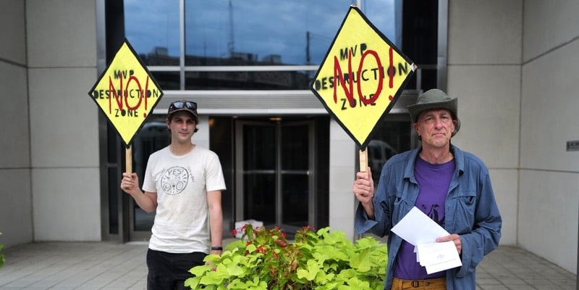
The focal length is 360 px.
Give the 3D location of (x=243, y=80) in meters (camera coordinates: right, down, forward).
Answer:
(-0.89, -1.24, 6.92)

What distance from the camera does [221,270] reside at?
6.77ft

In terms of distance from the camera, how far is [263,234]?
98.0 inches

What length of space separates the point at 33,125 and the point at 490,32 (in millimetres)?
8921

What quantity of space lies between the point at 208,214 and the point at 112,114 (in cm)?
123

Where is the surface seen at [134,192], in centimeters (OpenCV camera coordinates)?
(-118, 36, 273)

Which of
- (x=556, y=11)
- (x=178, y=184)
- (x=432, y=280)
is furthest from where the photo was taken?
(x=556, y=11)

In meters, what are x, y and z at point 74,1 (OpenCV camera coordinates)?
(-4.16, -2.77, 6.95)

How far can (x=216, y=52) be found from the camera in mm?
6961

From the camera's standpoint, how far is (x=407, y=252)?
1916mm

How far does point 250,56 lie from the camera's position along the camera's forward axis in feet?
22.9

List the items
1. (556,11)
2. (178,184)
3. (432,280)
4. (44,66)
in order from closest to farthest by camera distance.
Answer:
(432,280) → (178,184) → (556,11) → (44,66)

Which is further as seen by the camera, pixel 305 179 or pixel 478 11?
pixel 305 179

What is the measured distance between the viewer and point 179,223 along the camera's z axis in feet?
8.24

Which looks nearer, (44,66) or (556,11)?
(556,11)

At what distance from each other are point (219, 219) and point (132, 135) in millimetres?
1042

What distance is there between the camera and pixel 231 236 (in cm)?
747

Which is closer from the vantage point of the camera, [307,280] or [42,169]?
[307,280]

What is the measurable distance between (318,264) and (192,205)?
3.18ft

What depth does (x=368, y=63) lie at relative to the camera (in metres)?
2.15

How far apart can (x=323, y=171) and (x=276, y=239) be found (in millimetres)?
5199

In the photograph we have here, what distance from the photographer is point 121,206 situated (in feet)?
23.1

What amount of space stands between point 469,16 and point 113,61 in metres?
6.27
